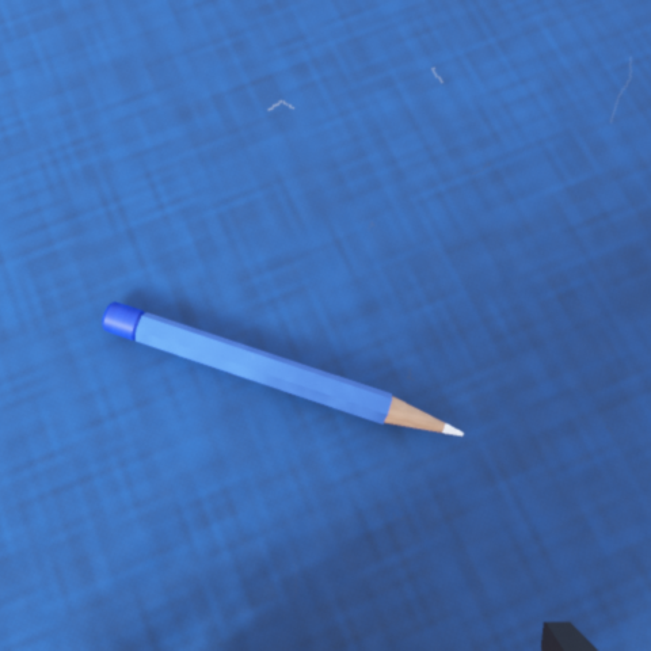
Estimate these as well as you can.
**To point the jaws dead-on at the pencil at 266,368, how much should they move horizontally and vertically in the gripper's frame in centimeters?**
Right 0.2 cm / up 2.6 cm

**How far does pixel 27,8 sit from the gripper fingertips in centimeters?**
22.6 cm

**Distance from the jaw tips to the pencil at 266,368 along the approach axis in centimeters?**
8.1 cm

